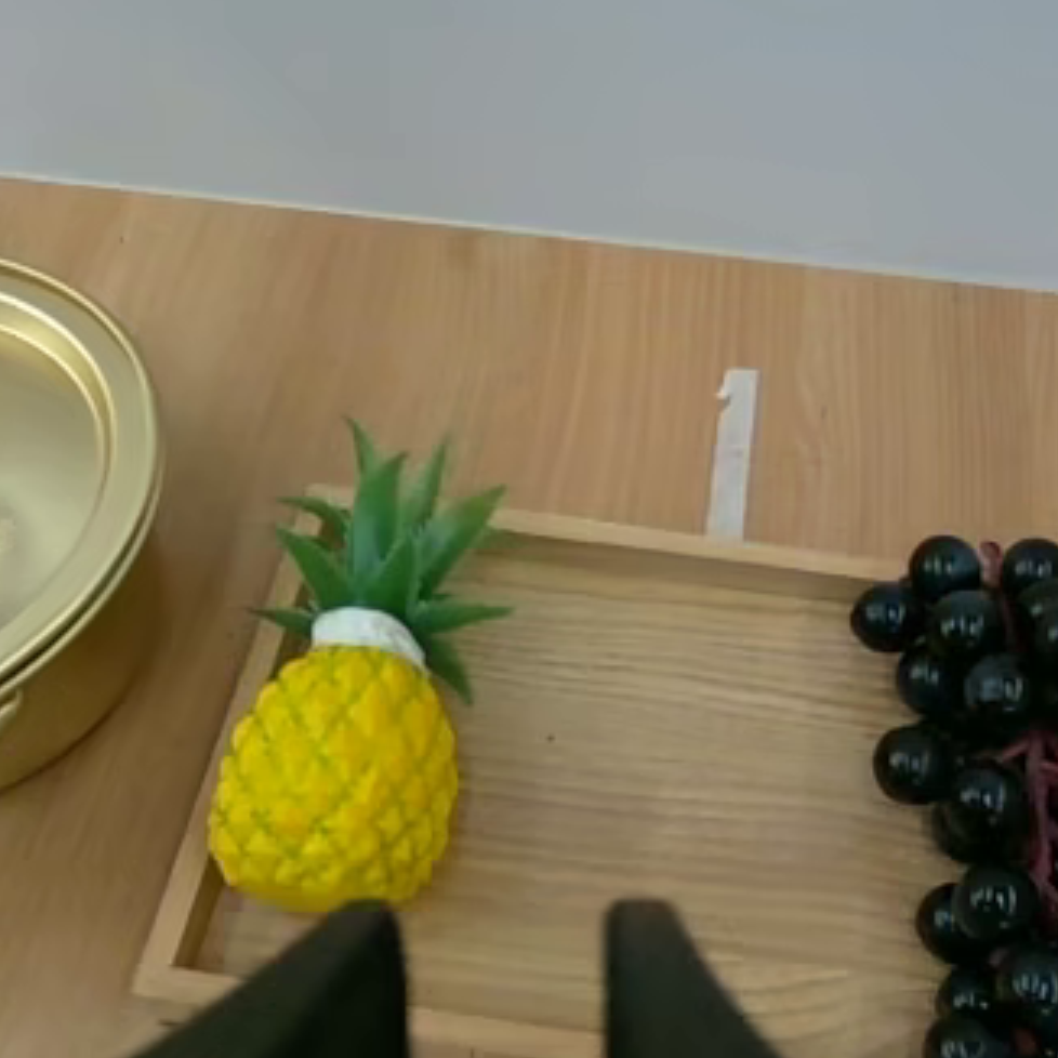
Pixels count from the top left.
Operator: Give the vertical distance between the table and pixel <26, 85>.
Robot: ~44mm.
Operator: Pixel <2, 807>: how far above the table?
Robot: ~0mm.
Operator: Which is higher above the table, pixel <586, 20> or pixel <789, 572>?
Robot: Pixel <586, 20>.
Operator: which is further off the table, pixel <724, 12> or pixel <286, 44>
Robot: Pixel <724, 12>.
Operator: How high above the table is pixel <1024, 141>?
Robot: ~62mm.
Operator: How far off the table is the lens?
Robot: ~339mm.
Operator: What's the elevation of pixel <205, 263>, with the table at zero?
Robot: ~0mm.
